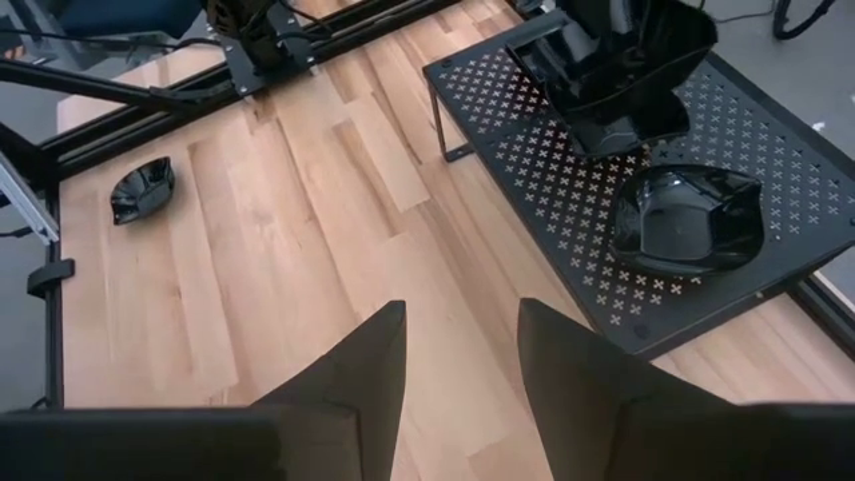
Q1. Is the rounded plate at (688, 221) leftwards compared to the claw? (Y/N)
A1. N.

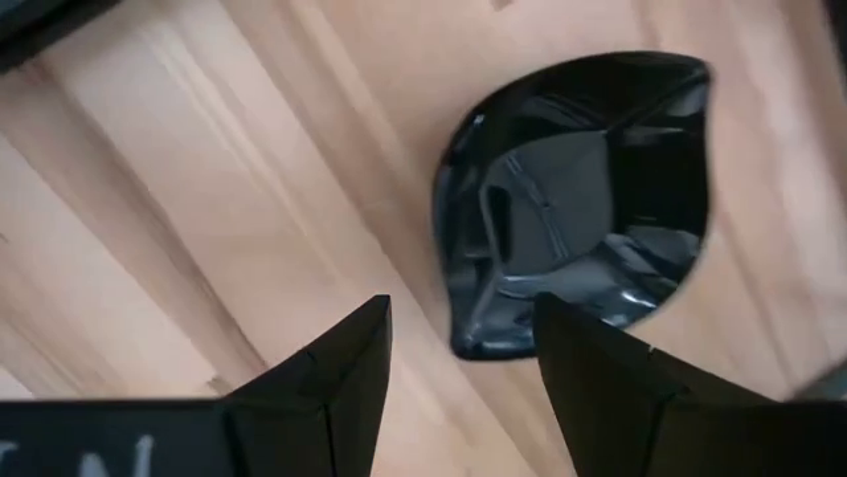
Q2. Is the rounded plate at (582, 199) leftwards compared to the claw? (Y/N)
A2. N.

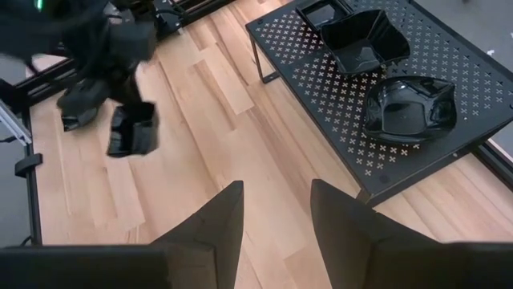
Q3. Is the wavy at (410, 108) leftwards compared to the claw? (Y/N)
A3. N.

